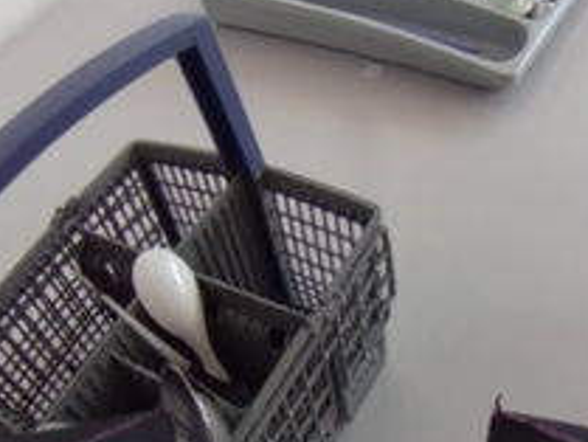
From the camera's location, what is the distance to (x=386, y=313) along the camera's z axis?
0.32m

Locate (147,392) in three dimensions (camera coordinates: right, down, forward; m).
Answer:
(-0.061, 0.070, 0.253)

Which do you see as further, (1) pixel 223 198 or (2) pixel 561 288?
(2) pixel 561 288

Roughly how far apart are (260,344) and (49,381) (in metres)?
0.12

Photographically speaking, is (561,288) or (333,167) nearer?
(561,288)

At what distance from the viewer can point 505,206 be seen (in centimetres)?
41.8

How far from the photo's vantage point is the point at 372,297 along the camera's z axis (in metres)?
0.29

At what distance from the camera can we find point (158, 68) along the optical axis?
616 mm

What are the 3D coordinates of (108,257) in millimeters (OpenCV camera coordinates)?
(-92, 17, 307)

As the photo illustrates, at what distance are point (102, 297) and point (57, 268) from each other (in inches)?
1.09

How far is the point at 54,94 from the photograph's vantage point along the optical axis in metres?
0.20

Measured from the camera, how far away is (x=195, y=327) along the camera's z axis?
26.5 cm

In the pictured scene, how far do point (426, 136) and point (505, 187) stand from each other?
0.08 metres

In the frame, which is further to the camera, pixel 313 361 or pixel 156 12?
pixel 156 12

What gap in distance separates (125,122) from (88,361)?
1.178 ft

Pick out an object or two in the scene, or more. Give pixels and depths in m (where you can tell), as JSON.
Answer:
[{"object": "basket", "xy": [271, 294]}, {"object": "organizer", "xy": [296, 7], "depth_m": 0.550}]

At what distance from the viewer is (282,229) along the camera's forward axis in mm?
326

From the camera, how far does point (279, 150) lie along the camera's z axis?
1.630ft
